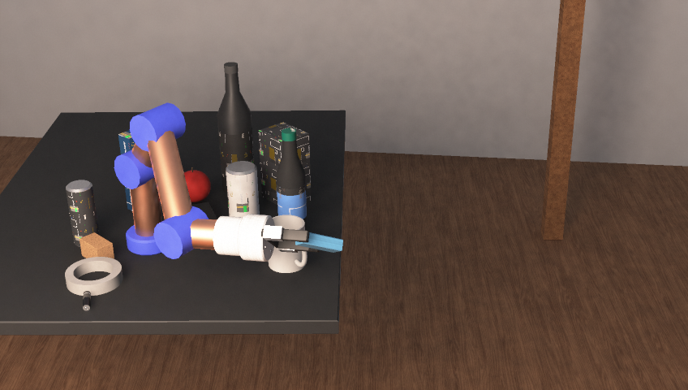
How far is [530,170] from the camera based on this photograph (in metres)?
4.244

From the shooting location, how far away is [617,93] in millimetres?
4159

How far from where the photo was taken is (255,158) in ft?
7.965

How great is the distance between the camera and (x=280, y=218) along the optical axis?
1.954 meters

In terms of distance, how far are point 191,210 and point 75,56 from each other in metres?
2.870

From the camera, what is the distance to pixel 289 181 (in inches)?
78.59

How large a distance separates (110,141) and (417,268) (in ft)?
4.486

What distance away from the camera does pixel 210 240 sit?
1.764 meters

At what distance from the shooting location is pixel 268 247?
5.805 ft

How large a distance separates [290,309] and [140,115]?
1.503ft

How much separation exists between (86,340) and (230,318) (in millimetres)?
1505

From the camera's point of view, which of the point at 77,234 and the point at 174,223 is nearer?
the point at 174,223

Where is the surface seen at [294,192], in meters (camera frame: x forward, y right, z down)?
(2.009, -0.101, -0.004)

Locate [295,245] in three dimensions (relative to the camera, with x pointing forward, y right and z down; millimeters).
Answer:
(1796, -88, 93)

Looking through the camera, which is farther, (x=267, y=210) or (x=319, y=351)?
(x=319, y=351)

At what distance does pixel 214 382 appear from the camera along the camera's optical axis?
2.934 m

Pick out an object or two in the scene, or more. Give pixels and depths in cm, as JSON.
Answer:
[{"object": "can", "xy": [82, 210], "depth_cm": 199.0}]

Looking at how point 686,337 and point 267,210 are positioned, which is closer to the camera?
point 267,210
